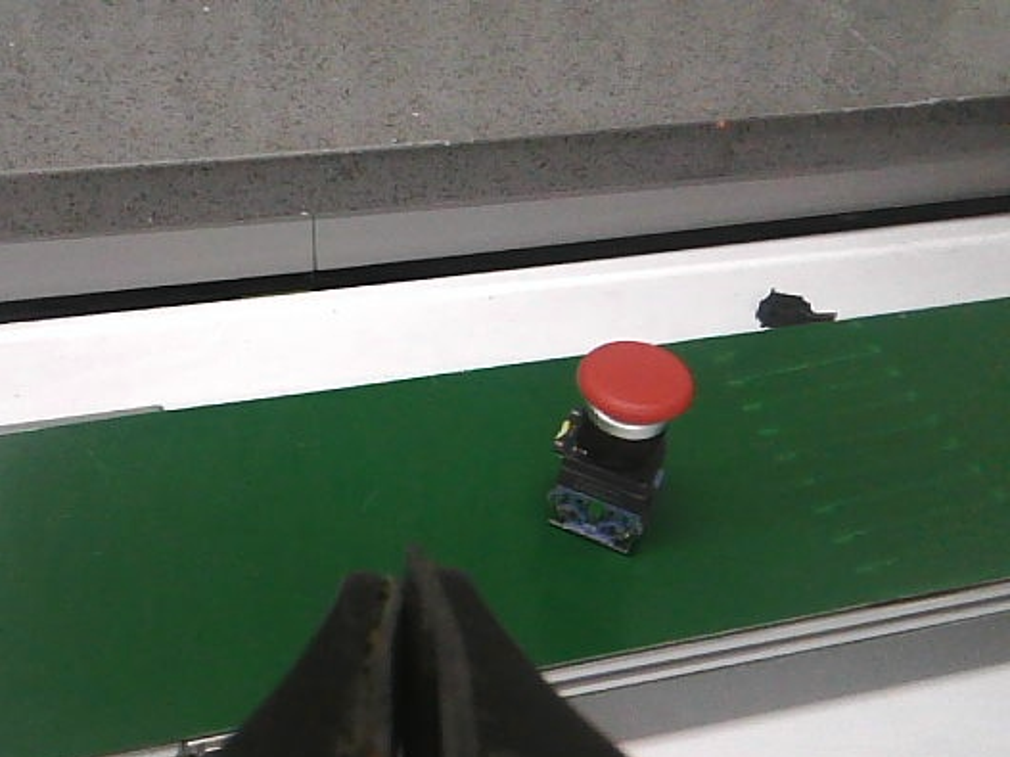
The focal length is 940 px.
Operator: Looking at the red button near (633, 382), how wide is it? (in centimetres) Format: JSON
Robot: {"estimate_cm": 3.8}
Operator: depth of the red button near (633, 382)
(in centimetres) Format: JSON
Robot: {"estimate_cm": 31.9}
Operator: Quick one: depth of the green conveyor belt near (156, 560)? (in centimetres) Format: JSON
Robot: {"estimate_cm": 34.7}
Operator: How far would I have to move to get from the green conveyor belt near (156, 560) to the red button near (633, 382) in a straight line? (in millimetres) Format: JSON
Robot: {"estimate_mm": 183}
